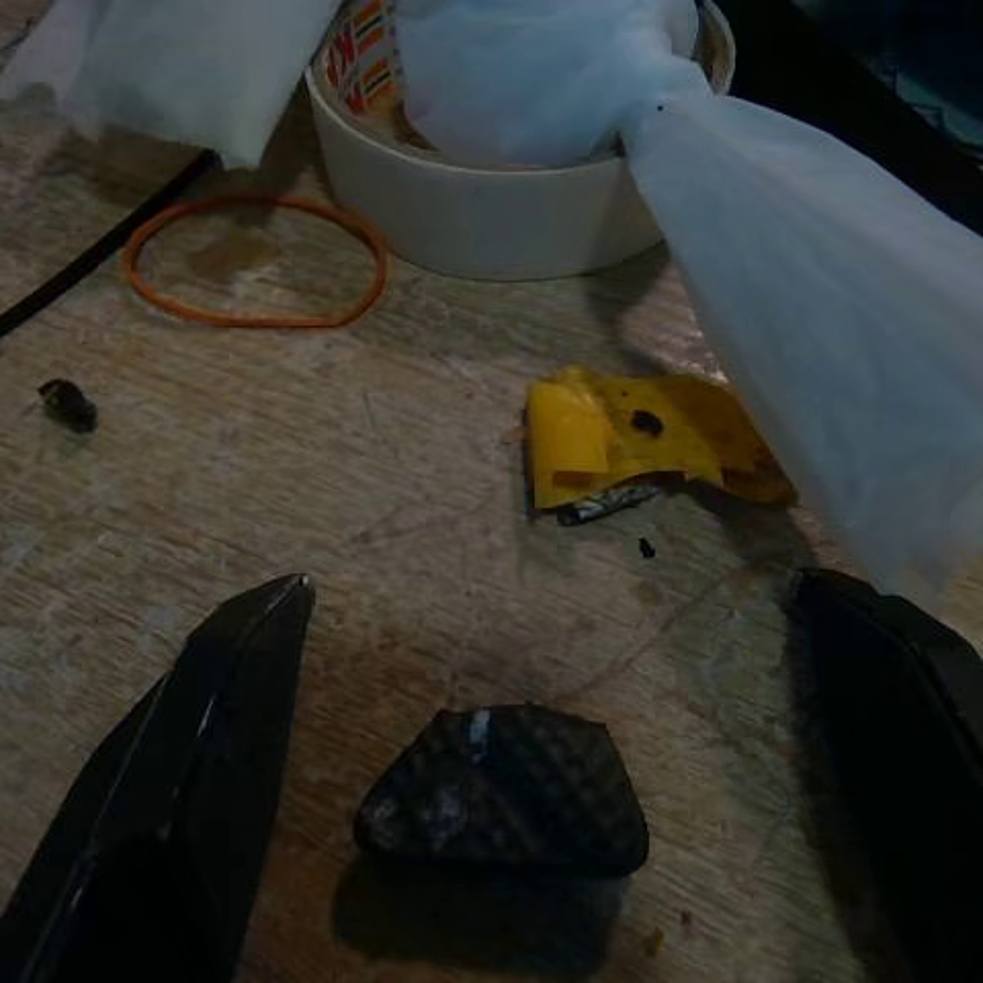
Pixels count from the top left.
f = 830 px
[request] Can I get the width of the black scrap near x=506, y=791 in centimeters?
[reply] 1.8 centimeters
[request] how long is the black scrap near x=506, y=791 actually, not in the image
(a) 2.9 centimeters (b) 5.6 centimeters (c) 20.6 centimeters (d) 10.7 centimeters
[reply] (a) 2.9 centimeters
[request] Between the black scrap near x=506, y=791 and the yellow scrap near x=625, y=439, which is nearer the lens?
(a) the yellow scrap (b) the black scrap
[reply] (b) the black scrap
